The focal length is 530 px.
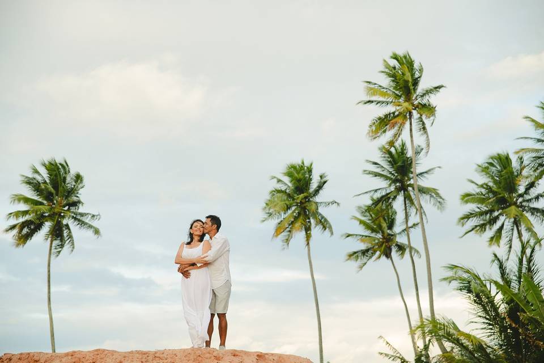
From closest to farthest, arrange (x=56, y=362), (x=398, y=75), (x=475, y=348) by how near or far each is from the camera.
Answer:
(x=56, y=362) < (x=475, y=348) < (x=398, y=75)

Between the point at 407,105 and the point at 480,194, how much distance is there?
9336 mm

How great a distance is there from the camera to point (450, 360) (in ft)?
38.1

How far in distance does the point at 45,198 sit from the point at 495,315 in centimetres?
2560

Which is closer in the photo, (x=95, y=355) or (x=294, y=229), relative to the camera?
(x=95, y=355)

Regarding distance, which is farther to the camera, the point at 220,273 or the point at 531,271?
the point at 531,271

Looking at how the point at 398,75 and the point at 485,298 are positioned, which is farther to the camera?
the point at 398,75

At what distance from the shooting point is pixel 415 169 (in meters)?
26.3

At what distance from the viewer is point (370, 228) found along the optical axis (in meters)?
33.9

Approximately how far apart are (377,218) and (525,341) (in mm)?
21196

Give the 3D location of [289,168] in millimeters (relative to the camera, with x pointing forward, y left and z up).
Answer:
(31656, -1062, 792)

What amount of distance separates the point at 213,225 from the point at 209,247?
40cm

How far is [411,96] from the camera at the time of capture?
25953 millimetres

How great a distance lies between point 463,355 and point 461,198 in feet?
70.9

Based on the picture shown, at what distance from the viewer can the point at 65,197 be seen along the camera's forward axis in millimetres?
30312

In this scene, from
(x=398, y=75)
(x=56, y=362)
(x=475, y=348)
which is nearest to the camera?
(x=56, y=362)

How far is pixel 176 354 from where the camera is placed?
8156mm

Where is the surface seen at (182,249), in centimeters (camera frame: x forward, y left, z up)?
(909, 153, -117)

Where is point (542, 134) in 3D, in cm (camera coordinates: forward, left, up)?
(2781, -1414, 247)

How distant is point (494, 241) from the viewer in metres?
32.1

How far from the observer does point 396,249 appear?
34469mm

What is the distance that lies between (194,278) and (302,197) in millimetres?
21801

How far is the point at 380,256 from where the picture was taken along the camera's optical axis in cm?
3416
